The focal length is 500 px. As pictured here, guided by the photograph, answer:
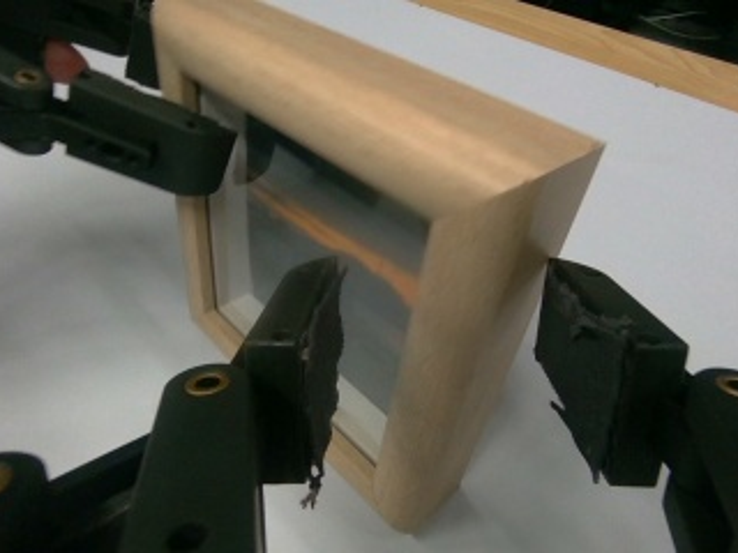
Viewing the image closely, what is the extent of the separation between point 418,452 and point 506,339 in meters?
0.031

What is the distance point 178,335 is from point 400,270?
5.82 inches

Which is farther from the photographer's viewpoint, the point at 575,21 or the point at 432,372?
the point at 575,21

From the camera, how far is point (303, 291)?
8.0cm

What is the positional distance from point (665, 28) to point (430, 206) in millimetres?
1856

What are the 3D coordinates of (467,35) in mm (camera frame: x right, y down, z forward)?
(72, -176, 362)

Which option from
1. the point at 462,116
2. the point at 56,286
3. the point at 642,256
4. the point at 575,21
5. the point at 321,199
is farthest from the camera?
the point at 575,21

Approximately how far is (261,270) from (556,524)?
0.122m

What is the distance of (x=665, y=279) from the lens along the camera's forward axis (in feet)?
0.675

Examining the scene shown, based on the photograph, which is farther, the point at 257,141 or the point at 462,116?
the point at 257,141

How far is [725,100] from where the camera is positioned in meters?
0.316

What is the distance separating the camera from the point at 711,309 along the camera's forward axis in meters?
0.194

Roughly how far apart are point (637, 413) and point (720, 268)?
17.9cm

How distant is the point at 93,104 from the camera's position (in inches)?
4.92

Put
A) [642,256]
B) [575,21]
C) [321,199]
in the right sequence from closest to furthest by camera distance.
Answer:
[321,199] → [642,256] → [575,21]

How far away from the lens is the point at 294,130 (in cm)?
10.2

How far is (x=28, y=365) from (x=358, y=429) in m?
0.151

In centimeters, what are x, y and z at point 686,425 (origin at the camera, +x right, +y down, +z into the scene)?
(4.2, 2.0, 6.3)

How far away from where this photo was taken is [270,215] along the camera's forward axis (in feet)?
0.444

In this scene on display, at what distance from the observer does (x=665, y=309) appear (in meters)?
0.196

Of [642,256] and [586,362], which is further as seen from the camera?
[642,256]

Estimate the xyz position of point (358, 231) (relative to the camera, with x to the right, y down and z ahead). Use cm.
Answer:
(-0.2, -0.9, 10.0)

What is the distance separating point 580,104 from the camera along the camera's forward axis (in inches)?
11.52
